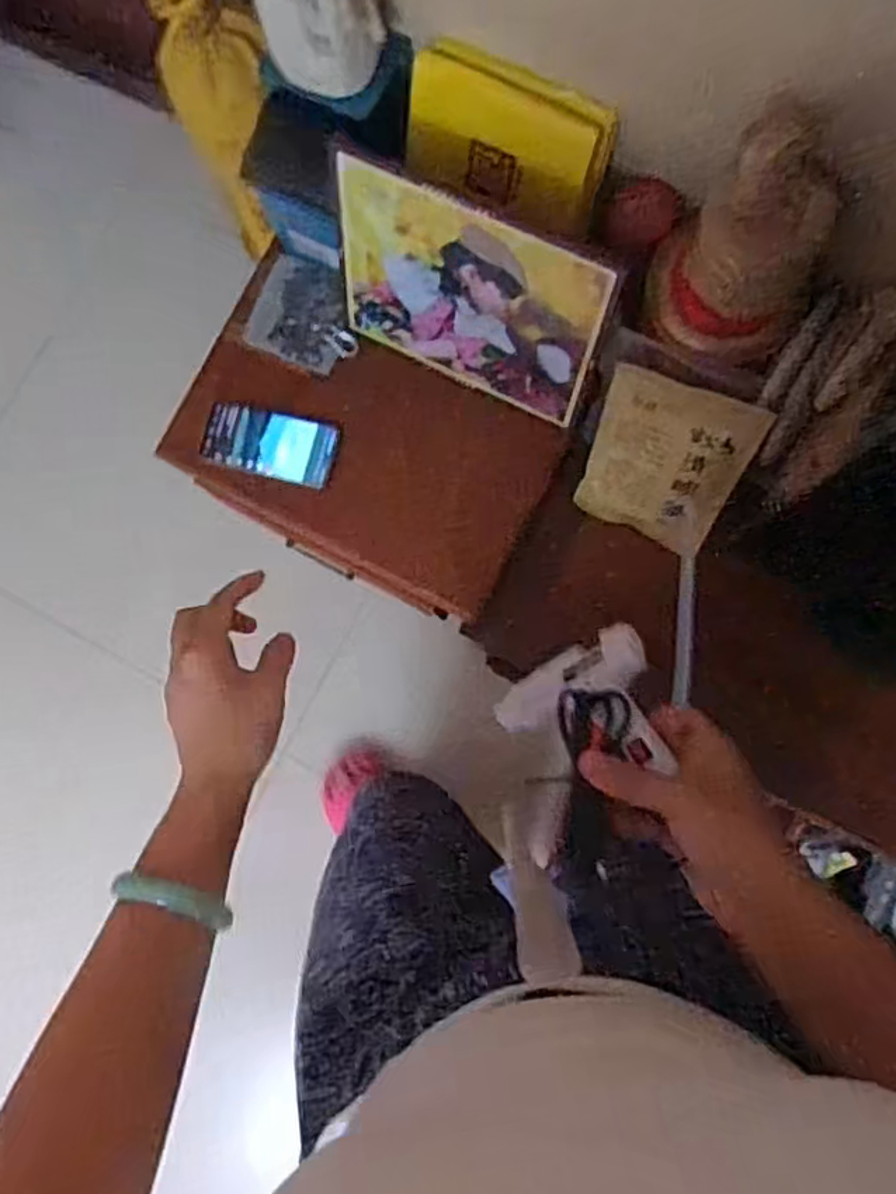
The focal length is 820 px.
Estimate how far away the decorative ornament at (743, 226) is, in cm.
70.7
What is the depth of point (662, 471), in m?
0.892
